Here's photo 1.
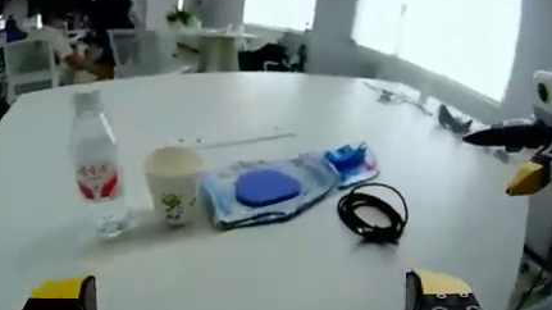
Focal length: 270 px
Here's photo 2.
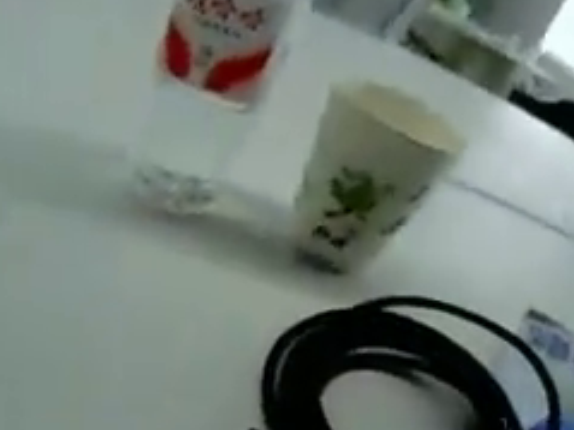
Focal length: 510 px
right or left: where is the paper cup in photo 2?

right

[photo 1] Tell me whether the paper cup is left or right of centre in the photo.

left

